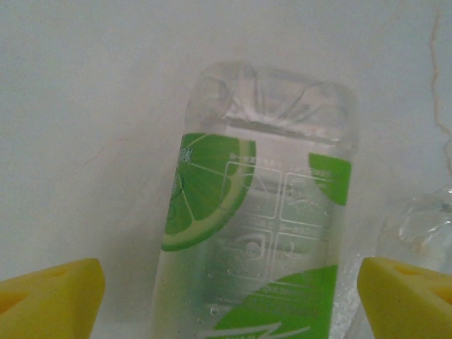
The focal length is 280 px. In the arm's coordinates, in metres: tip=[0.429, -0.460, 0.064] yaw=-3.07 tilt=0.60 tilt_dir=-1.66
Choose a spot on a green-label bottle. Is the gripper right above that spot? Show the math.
Green-label bottle: pixel (260, 233)
Where the gripper would land: (231, 272)
Error right in the picture ≈ 0.006 m
Error up in the picture ≈ 0.015 m
Picture right, in the arm's axes = (cos(yaw), sin(yaw)) = (cos(-3.07), sin(-3.07)) = (-0.997, -0.072)
Picture up, in the arm's axes = (-sin(yaw), cos(yaw)) = (0.072, -0.997)
Move = error right × picture right + error up × picture up = 0.006 × (-0.997, -0.072) + 0.015 × (0.072, -0.997) = (-0.005, -0.015) m
Target = tip + move = (0.429, -0.460) + (-0.005, -0.015) = (0.424, -0.475) m
Length of the move = √((-0.005)² + (-0.015)²) = 0.016 m
Lined up (within 0.02 m)? 0.016 < 0.02, so yes
